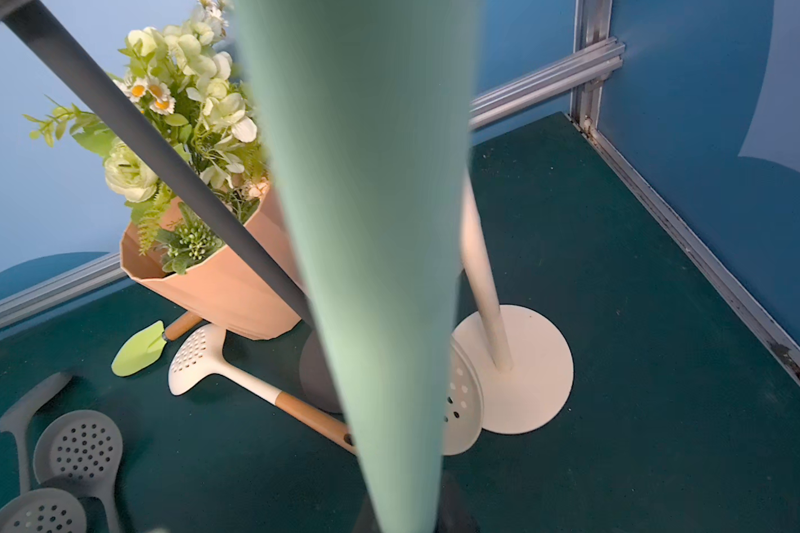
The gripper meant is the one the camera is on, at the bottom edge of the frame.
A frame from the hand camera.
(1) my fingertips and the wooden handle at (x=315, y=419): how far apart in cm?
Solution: 36.1 cm
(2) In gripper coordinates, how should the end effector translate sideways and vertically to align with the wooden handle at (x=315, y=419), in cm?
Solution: left by 9.6 cm; down by 23.1 cm
